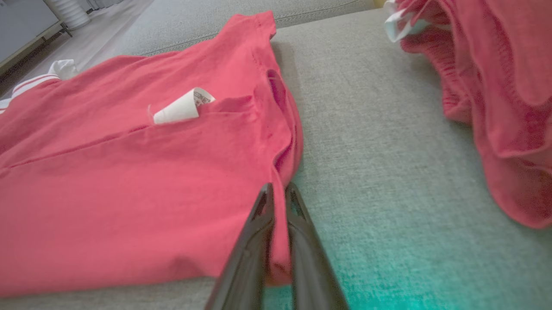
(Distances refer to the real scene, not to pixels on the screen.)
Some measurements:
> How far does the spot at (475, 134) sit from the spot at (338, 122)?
61 mm
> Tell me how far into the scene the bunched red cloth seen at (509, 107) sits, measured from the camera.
71 mm
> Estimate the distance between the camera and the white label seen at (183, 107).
127 mm
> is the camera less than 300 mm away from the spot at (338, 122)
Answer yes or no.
yes
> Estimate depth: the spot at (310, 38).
197 mm
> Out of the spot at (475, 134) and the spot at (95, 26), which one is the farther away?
the spot at (95, 26)
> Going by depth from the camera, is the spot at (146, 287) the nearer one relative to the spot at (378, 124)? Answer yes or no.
yes
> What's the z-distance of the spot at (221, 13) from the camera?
377 mm
